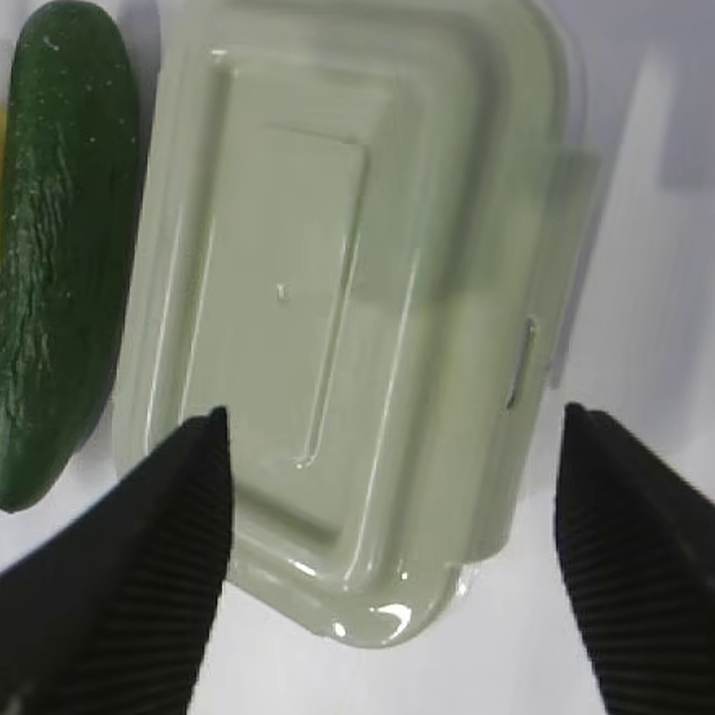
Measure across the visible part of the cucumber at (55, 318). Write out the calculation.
True size: about 16.4 cm
Edges: (35, 501), (90, 4)
Size in pixels = sqrt((90 - 35)^2 + (501 - 4)^2) = 500 px
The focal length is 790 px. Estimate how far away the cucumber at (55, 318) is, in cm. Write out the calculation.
Depth = focal length * true size / size in pixels = 790 * 16.4 / 500 = 25.9 cm
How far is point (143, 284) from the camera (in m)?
0.189
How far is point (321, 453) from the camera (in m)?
0.165
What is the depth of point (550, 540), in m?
0.205
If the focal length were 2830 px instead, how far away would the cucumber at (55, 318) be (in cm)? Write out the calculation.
Depth = focal length * true size / size in pixels = 2830 * 16.4 / 500 = 92.8 cm
